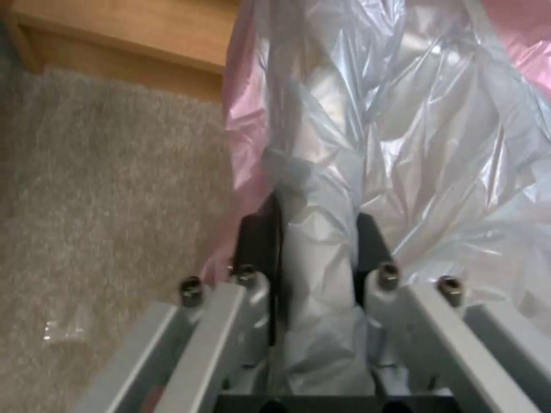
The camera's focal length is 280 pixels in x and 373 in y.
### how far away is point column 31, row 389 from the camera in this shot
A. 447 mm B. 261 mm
B

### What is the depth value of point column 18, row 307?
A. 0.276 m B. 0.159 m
A

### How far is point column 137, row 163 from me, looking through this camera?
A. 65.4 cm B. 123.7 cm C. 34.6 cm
C

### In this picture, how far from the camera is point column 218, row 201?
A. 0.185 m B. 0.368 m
B

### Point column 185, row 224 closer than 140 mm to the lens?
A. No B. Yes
A

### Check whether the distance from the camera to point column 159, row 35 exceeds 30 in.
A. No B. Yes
A

